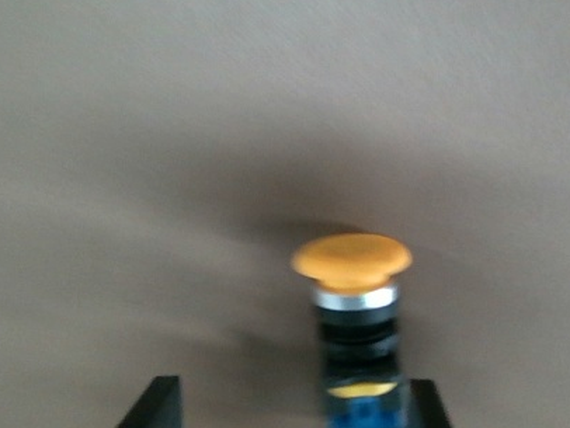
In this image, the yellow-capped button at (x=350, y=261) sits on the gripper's right.
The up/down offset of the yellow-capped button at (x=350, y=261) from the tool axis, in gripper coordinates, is 1.5 in up.
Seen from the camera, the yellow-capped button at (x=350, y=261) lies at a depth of 7.2 in.
